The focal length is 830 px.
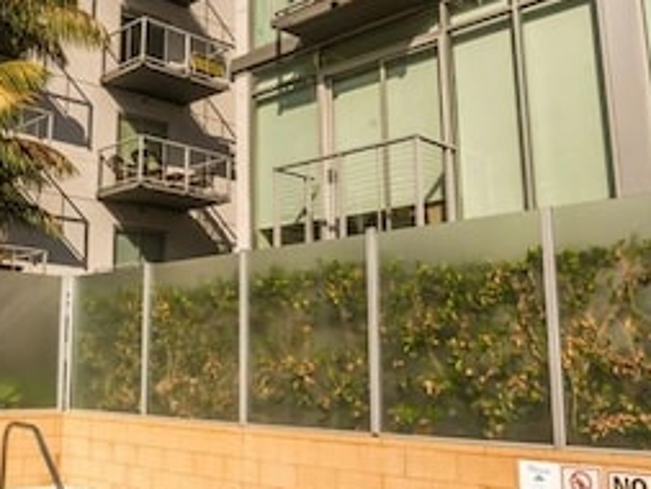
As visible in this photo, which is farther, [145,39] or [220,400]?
[145,39]

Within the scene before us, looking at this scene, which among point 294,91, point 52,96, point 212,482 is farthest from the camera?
point 52,96

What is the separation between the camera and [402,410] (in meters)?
7.88

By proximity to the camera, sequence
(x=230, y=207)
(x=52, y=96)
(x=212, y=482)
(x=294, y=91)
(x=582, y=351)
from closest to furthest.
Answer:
1. (x=582, y=351)
2. (x=212, y=482)
3. (x=294, y=91)
4. (x=52, y=96)
5. (x=230, y=207)

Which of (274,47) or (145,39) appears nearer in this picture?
(274,47)

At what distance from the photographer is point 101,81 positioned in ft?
60.0

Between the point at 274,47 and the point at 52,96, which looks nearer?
the point at 274,47

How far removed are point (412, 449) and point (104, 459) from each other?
15.9 feet

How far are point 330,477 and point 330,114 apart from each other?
17.6ft

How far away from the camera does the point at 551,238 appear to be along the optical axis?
7.29 meters

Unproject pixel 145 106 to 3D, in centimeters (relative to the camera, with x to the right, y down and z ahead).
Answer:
(-431, -328, 1916)

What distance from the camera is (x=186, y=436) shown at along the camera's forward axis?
31.6 ft

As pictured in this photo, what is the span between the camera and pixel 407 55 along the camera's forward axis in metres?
11.1

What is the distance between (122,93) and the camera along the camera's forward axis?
61.5ft

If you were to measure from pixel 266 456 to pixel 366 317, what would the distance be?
1.90 meters

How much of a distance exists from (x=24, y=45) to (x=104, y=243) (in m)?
5.88

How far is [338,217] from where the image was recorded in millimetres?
11240

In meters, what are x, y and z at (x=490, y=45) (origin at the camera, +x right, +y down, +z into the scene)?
(1.94, -2.43, 10.42)

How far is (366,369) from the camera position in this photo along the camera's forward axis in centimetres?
820

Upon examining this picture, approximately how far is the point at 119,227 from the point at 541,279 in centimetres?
1246

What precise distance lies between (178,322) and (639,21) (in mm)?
6115

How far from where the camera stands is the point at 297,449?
854 centimetres

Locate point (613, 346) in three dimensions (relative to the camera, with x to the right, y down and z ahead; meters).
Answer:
(2.17, 0.78, 6.90)
